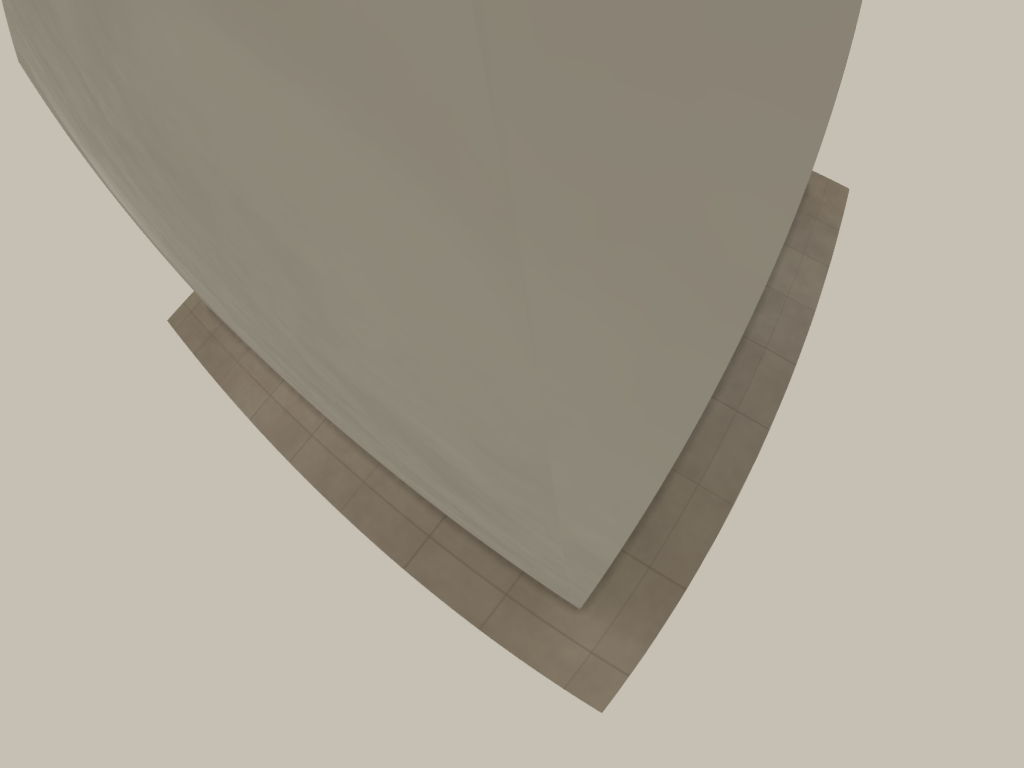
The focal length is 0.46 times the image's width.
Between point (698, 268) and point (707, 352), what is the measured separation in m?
0.02

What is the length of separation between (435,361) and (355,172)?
0.10 m

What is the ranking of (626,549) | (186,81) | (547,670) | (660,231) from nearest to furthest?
1. (660,231)
2. (186,81)
3. (547,670)
4. (626,549)

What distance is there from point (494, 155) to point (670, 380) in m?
0.06

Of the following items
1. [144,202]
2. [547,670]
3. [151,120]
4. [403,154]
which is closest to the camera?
[403,154]

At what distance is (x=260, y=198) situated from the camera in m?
0.18

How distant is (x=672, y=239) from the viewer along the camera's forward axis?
2.71 inches

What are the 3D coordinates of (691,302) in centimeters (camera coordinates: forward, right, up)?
(7.7, 3.1, 1.4)

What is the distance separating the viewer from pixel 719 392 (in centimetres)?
224.8

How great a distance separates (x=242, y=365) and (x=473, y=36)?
3.21m

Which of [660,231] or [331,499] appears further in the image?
[331,499]

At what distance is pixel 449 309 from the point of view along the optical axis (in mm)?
149

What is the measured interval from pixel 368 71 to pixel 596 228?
2.20 inches

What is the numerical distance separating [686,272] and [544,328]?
5.1cm

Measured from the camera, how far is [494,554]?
6.609 feet

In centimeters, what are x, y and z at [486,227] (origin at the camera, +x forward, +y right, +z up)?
(9.9, -0.6, 3.4)

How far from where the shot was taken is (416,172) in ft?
0.32

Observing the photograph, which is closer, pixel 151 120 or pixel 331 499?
pixel 151 120

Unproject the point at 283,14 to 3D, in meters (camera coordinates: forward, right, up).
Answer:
(0.073, -0.050, 0.081)

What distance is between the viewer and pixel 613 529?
24.9 cm

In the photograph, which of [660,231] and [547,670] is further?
[547,670]

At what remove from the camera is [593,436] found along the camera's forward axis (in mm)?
157

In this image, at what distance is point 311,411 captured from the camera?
249.8cm
